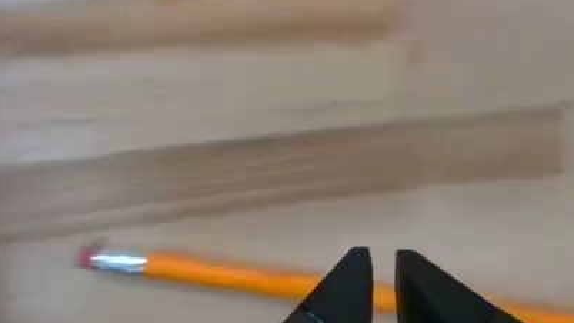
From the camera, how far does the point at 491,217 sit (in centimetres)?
14.3

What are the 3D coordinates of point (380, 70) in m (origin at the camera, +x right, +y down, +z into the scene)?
(0.028, -0.027, 0.135)

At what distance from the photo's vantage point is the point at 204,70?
0.140m

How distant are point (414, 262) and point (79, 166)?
108 millimetres

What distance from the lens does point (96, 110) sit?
0.478 feet

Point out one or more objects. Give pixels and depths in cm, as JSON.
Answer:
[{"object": "orange pencil", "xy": [237, 276], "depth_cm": 15.4}]

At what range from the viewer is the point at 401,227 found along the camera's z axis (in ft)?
0.480

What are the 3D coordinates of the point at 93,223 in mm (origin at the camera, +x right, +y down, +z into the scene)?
(-61, 20, 155)

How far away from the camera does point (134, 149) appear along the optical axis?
14.7 centimetres

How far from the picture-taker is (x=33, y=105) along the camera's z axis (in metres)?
0.147

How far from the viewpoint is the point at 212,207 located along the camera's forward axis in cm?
15.0

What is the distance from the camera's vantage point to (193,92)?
0.465ft

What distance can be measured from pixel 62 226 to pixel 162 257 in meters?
0.033

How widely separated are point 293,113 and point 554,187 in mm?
86

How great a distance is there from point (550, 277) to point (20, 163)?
17.5 centimetres
